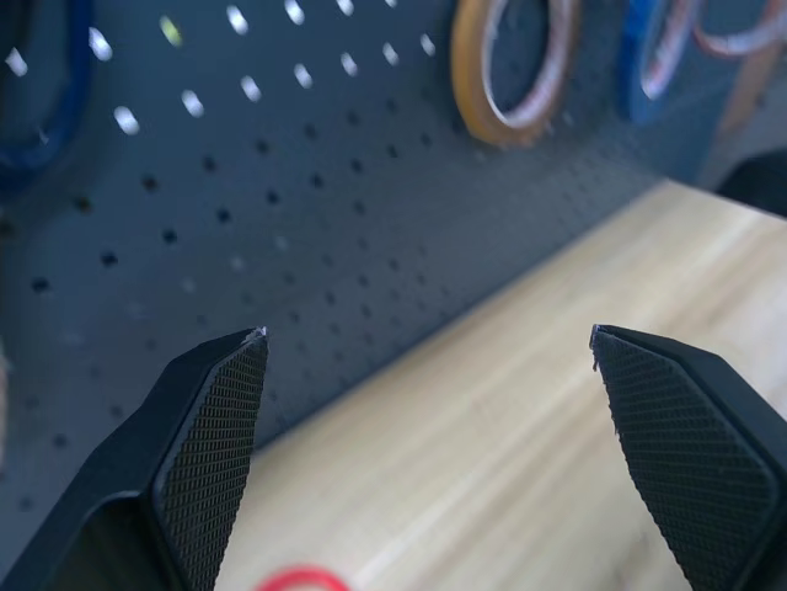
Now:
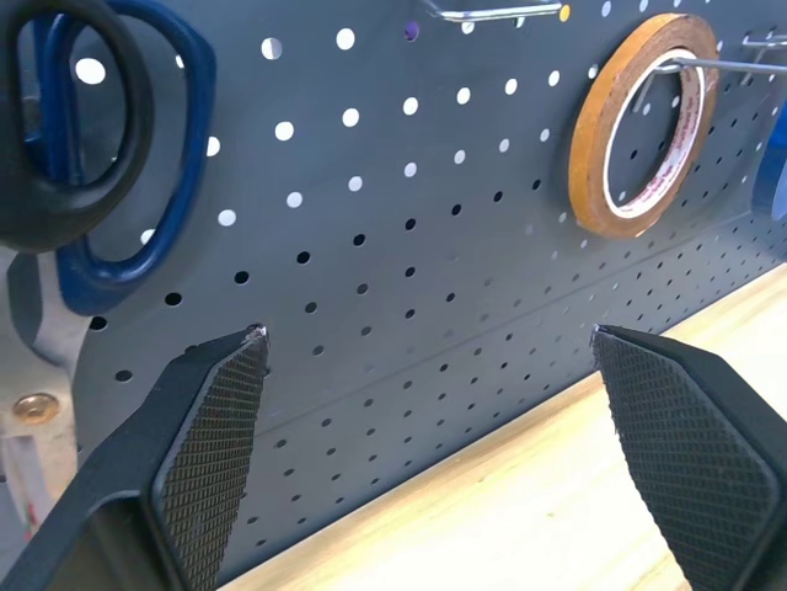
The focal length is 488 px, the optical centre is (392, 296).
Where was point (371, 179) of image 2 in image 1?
[269, 84]
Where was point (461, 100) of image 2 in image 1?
[343, 8]
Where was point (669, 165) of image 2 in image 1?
[545, 75]
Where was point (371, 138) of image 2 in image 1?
[261, 40]
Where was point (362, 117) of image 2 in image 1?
[247, 18]
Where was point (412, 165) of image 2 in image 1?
[305, 73]
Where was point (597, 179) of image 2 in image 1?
[481, 87]
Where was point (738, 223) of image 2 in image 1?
[618, 140]
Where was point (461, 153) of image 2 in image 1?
[349, 59]
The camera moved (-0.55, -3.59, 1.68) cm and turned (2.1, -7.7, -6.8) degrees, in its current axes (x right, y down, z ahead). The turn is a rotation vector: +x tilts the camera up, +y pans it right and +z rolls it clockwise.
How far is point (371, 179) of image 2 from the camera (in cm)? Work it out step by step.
In image 1: (269, 84)
Lens distortion: small
Corrected for the turn = (269, 84) rotated by (-2.1, 7.7, 6.8) degrees = (362, 100)
Disparity in y = 100 - 179 = -79 px
Pixels from centre = 100 - 296 = -196 px
Depth = (focal length · move down - pixels from centre · move ahead) / disparity = (488 · (-3.59) - (-196) · 1.68) / (-79) = (-1751.92 - (-329.28)) / (-79) = -1422.64 / (-79) = 18.0 cm
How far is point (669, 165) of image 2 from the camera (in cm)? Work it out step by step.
In image 1: (545, 75)
Lens distortion: small
Corrected for the turn = (545, 75) rotated by (-2.1, 7.7, 6.8) degrees = (643, 109)
Disparity in y = 109 - 165 = -56 px
Pixels from centre = 109 - 296 = -187 px
Depth = (focal length · move down - pixels from centre · move ahead) / disparity = (488 · (-3.59) - (-187) · 1.68) / (-56) = (-1751.92 - (-314.16)) / (-56) = -1437.76 / (-56) = 25.7 cm
